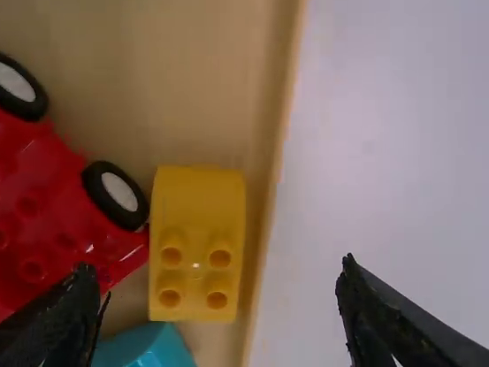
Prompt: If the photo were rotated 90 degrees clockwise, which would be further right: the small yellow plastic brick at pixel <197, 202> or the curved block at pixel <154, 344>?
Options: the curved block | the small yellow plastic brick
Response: the small yellow plastic brick

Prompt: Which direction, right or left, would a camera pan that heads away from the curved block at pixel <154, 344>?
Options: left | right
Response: right

